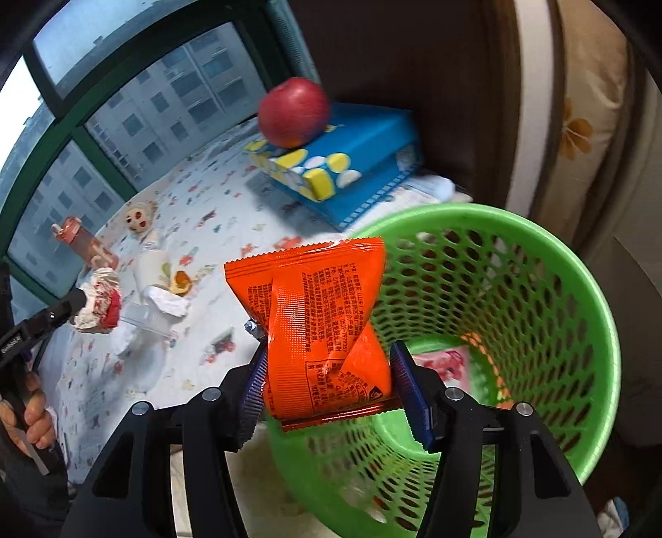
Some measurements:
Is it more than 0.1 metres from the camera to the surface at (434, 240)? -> yep
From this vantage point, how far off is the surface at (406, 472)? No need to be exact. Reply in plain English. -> The camera depth at the surface at (406, 472) is 0.21 metres.
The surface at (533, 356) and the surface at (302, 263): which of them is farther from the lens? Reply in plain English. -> Comparing how far the surface at (533, 356) and the surface at (302, 263) are from the camera, the farther is the surface at (533, 356).
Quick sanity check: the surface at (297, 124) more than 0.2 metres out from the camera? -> yep
